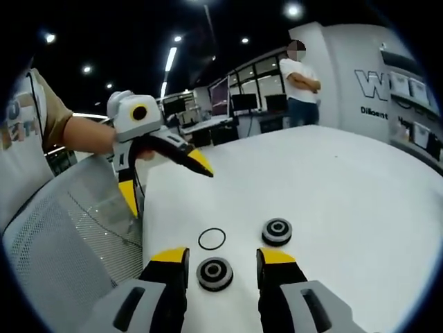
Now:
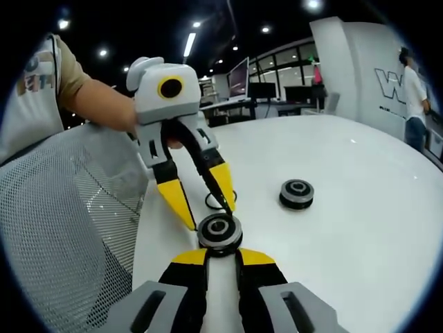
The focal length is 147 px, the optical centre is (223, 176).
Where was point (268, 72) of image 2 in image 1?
[248, 82]
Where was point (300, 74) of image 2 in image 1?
[280, 82]
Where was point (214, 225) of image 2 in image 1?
[210, 268]
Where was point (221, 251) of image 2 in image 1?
[218, 288]
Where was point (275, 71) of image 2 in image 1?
[255, 80]
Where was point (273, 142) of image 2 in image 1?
[256, 169]
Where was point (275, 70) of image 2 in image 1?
[255, 79]
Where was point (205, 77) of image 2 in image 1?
[186, 90]
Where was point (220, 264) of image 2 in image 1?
[218, 296]
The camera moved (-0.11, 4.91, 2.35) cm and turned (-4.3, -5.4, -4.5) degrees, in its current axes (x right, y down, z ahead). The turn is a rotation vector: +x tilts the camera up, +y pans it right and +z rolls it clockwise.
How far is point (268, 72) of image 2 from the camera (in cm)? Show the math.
Same point in image 1: (248, 82)
Lens distortion: too large to triangulate
Depth by eye ≈ 333.5 cm
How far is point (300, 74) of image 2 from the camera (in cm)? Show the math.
Same point in image 1: (280, 82)
Lens distortion: too large to triangulate
Depth by eye ≈ 245.5 cm
